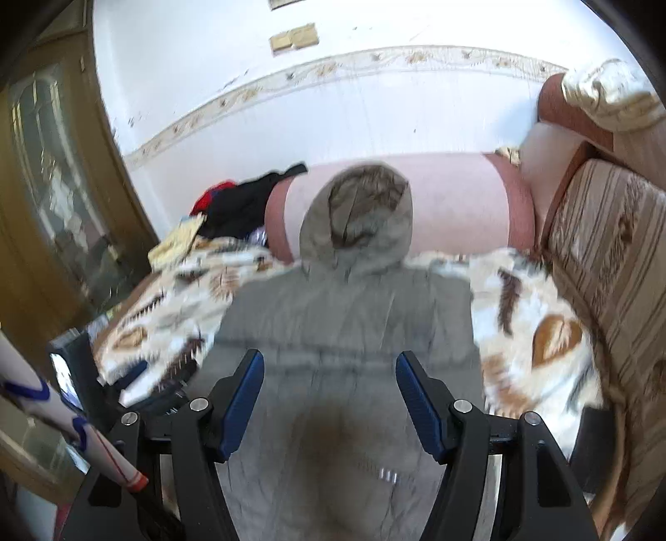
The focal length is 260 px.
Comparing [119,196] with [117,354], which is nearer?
[117,354]

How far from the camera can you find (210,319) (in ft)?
1.965

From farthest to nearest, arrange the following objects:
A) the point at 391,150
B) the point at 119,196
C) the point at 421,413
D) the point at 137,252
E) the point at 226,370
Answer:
the point at 137,252, the point at 119,196, the point at 391,150, the point at 226,370, the point at 421,413

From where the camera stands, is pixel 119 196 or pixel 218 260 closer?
pixel 218 260

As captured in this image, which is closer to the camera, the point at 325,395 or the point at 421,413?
the point at 421,413

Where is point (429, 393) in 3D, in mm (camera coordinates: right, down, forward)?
(36, 38, 81)

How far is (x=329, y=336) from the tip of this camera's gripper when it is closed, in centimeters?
28.9

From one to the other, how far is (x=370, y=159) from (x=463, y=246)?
1.404ft

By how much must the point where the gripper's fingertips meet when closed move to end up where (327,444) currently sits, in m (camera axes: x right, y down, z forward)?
(-0.003, 0.179, 0.176)

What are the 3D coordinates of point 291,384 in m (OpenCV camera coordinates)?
(-0.061, 0.160, 0.398)

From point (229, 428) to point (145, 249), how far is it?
150.0cm

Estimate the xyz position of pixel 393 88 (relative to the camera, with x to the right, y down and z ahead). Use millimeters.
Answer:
(207, -641, 620)

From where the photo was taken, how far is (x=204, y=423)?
0.066 metres

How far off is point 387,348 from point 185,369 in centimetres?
28.6

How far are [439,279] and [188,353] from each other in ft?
1.867

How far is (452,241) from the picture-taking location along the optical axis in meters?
0.604

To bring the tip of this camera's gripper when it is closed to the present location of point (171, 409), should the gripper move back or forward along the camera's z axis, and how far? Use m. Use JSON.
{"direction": "forward", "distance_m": 0.044}

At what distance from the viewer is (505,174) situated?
541 mm

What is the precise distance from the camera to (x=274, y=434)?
1.075 ft

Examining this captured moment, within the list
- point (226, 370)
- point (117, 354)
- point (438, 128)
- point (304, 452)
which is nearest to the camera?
point (304, 452)

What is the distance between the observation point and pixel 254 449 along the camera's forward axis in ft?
1.023

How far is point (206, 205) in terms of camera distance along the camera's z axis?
942 millimetres

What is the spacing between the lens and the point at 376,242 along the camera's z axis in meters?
0.572

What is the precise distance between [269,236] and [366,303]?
18.32 inches

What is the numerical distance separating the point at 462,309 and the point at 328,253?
331mm

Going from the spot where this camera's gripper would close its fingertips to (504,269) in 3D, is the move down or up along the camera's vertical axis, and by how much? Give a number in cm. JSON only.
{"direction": "up", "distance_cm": 8.0}

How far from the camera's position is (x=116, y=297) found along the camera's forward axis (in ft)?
3.222
